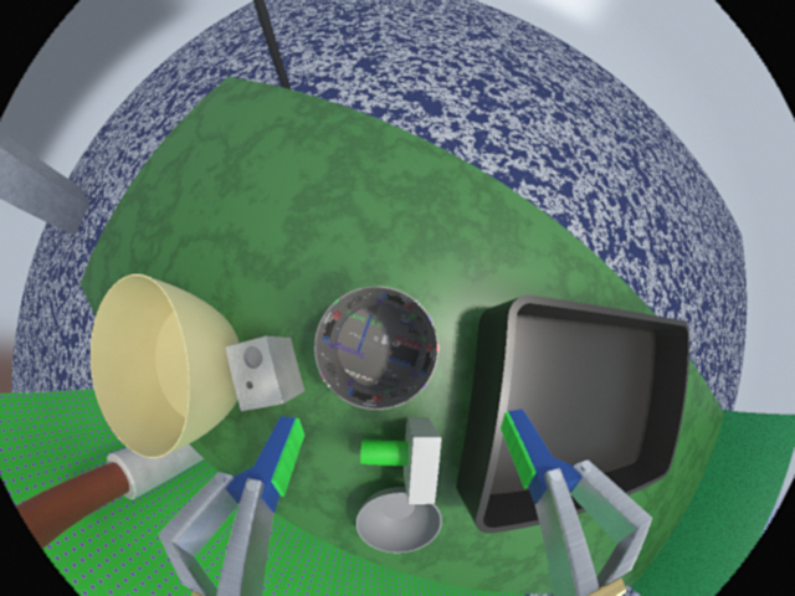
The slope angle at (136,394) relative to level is 84°.
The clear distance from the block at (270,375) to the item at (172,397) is 0.010 meters.
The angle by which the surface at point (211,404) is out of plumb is 3°.
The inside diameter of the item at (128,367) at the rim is 0.179 meters.
